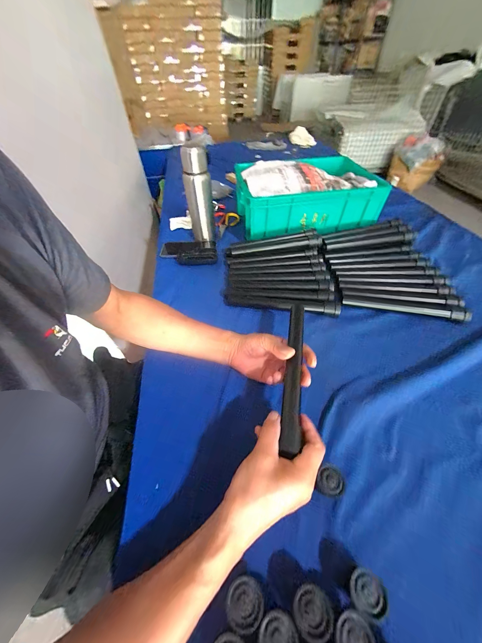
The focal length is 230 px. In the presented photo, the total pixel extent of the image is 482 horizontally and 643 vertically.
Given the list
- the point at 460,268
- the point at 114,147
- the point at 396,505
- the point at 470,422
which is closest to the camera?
the point at 396,505

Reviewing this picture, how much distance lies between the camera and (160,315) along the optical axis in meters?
0.405

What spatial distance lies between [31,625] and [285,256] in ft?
2.679

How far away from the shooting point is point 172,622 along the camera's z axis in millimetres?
193

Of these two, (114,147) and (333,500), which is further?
(114,147)

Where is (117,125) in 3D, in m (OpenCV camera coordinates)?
(-0.635, -1.006, 1.165)

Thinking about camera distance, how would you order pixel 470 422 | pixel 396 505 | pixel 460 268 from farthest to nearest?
pixel 460 268 → pixel 470 422 → pixel 396 505

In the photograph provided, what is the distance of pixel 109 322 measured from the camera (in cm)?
37.9

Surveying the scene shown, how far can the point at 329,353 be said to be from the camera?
1.453 feet

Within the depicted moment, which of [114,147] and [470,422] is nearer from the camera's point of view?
[470,422]

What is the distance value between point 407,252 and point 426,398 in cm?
42.2

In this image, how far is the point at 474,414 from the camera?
35.6cm

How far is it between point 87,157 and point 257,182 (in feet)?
3.784

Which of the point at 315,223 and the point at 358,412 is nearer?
the point at 358,412

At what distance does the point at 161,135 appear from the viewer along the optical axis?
1561 millimetres

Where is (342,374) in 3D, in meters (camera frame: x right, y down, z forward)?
(0.184, 0.096, 0.412)

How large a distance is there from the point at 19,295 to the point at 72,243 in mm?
101

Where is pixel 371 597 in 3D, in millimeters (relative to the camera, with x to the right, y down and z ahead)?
(128, 270, 222)

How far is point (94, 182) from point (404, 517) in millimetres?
1791

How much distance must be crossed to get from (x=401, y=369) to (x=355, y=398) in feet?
0.340

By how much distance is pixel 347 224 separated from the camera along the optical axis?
691 mm

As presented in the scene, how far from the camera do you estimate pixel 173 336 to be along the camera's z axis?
406 mm

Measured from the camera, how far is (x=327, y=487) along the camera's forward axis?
28.1 centimetres
